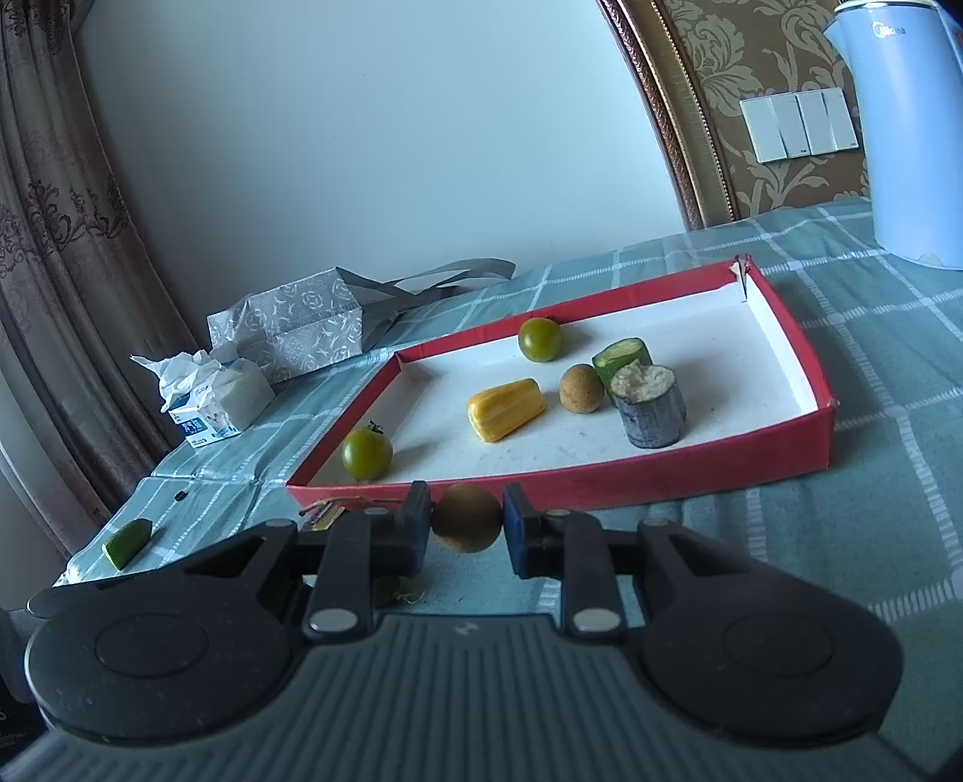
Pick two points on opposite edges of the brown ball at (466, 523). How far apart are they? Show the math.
True span: about 2.0 cm
Opposite edges: (466, 483), (466, 552)
Span in pixels = 552 - 483 = 69 px
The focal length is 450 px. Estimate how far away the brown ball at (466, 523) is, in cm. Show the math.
Depth = focal length * true span / span in pixels = 450 * 2.0 / 69 = 13.0 cm
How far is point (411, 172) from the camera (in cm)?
71.3
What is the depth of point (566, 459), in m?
0.240
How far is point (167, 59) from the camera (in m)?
0.701
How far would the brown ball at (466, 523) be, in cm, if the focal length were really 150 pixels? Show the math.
Depth = focal length * true span / span in pixels = 150 * 2.0 / 69 = 4.3 cm
